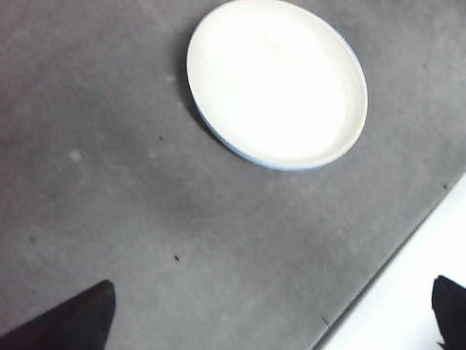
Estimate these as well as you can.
Input: Determine how far the end effector tips are from the white plate at 278,79. Measure in cm.
Output: 38.6
